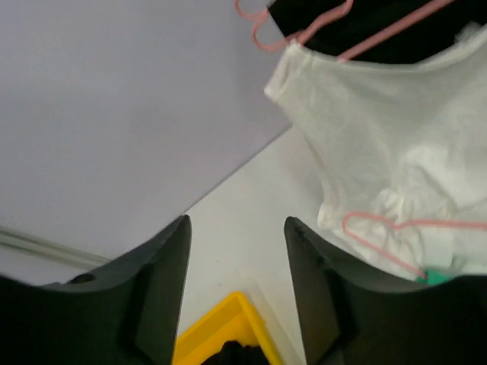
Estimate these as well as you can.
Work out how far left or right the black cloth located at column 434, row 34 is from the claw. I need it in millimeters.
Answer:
175 millimeters to the right, more or less.
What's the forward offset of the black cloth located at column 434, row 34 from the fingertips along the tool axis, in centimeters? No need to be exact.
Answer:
Roughly 20 centimeters.
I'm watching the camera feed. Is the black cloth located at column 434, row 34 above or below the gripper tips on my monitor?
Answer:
In the image, the black cloth located at column 434, row 34 is above the gripper tips.
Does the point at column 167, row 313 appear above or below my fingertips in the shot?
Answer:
The point at column 167, row 313 appears below the fingertips in the shot.
